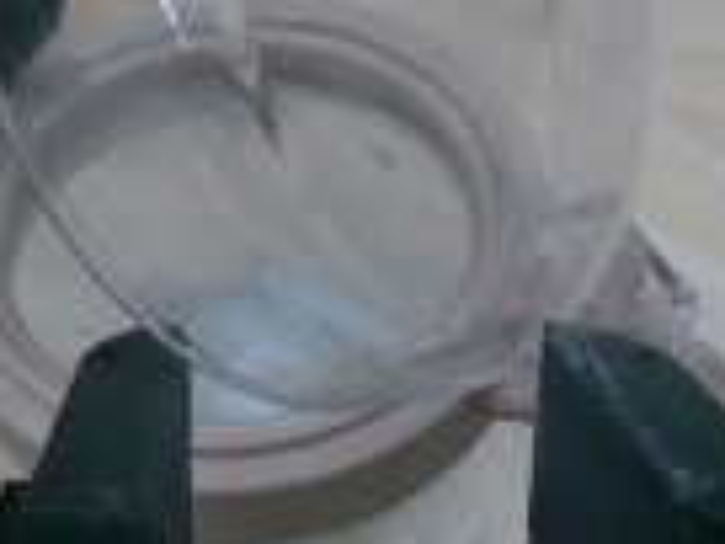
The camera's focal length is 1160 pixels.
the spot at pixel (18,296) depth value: 0.147 meters
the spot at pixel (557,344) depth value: 0.100 meters
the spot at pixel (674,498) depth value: 0.075 meters
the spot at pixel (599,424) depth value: 0.089 meters
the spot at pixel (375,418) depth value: 0.137 meters
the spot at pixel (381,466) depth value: 0.136 meters
